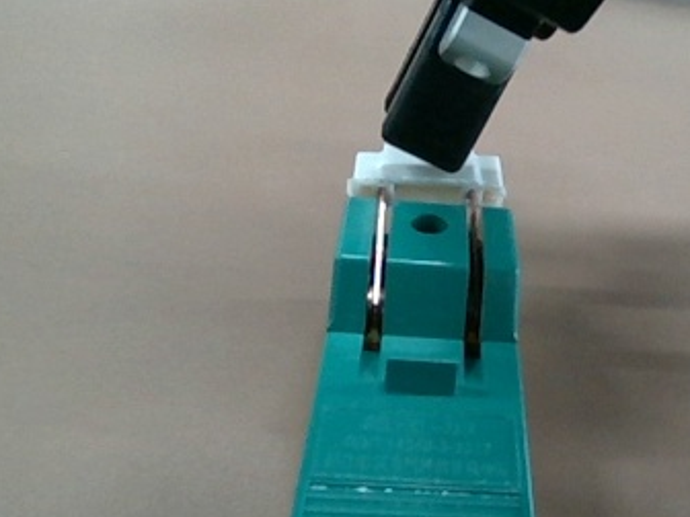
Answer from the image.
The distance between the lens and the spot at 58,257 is 25 cm.
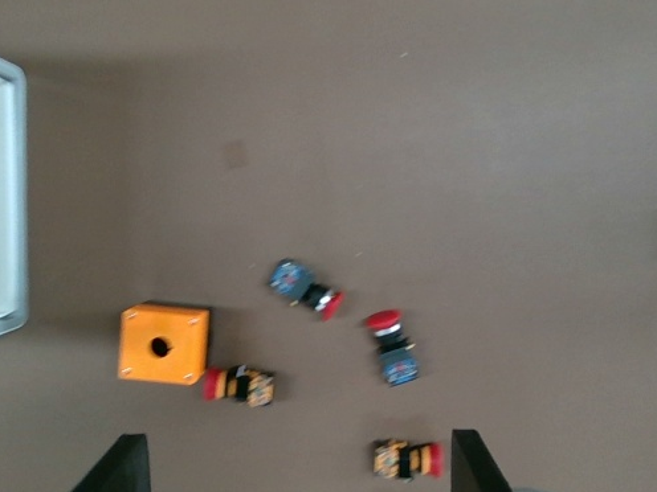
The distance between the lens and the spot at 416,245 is 58 cm.
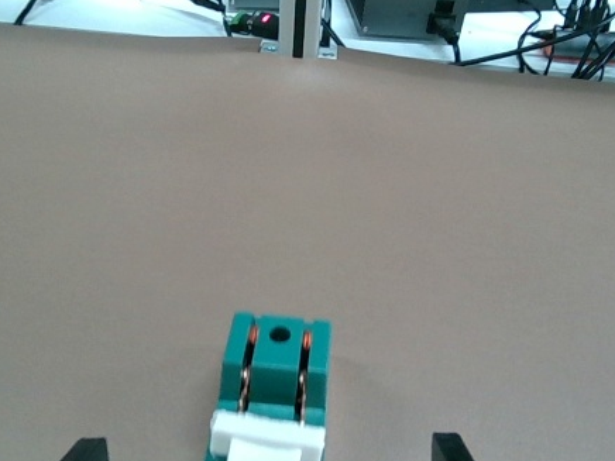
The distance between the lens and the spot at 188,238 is 33 cm.
